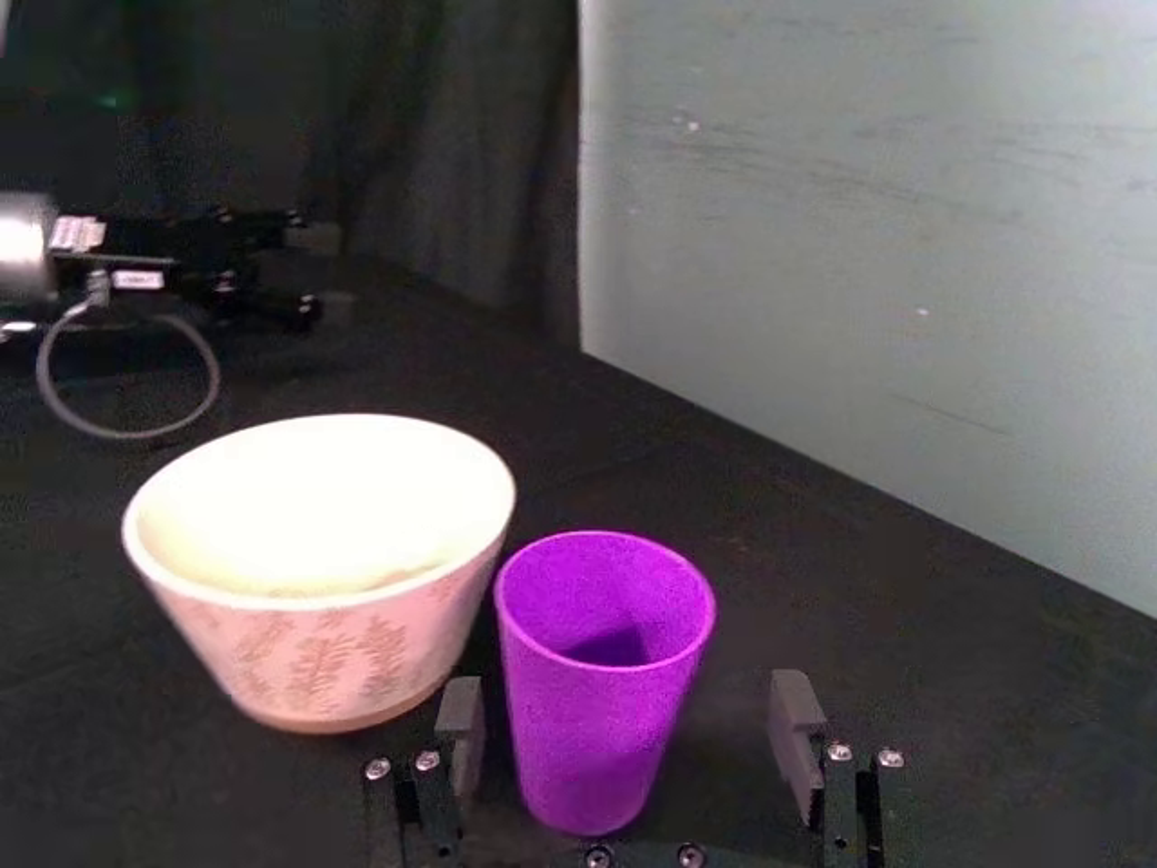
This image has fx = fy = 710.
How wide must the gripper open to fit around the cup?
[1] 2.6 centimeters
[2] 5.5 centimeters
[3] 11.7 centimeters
2
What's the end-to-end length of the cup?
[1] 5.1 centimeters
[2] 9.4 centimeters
2
